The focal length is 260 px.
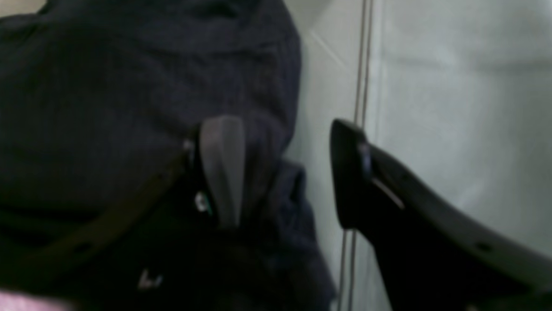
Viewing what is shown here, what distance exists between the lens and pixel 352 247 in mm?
169

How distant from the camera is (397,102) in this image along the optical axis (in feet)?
0.623

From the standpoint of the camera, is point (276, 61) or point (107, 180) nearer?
point (107, 180)

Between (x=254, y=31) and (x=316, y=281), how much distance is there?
193mm

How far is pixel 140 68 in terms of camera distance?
20.9cm

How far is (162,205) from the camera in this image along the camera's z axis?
0.244ft

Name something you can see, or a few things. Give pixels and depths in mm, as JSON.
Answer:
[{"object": "bunched t-shirt", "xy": [126, 82], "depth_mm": 206}]

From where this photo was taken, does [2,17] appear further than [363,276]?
Yes

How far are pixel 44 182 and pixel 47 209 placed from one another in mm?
25

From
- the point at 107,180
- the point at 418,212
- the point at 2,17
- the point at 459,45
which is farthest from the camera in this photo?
the point at 2,17

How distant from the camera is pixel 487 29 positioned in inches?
7.73

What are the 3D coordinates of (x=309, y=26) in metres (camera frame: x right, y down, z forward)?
(0.028, -0.106, 0.212)

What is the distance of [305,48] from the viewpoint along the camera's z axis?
20.8 cm

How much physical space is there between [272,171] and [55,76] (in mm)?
196

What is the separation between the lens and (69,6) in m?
0.230

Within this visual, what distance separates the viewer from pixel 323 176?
0.182 meters

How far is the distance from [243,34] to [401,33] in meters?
0.128

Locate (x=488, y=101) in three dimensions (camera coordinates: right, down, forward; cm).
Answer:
(15.6, -4.0, 18.3)
